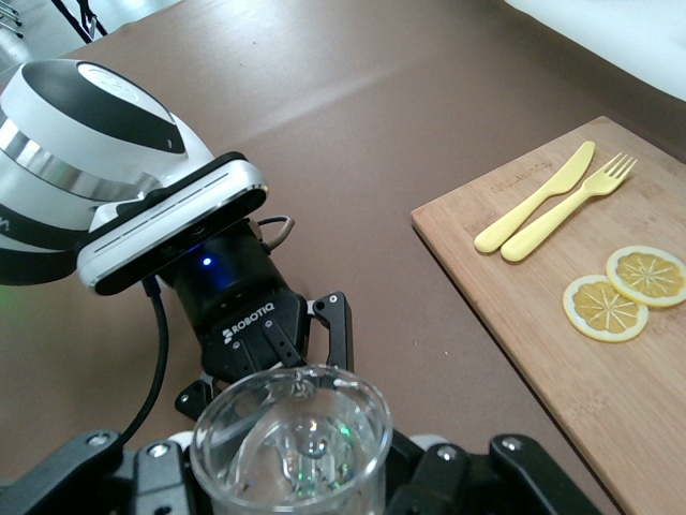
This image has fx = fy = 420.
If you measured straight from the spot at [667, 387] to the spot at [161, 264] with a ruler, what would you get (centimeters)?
35.0 cm
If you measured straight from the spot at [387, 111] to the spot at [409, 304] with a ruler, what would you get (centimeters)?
31.2 cm
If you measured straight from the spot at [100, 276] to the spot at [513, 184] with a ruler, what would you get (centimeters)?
37.3 cm
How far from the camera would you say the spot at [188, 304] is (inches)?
11.5 in
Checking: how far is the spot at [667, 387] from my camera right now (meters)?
0.284 m
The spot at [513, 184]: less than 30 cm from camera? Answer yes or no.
No
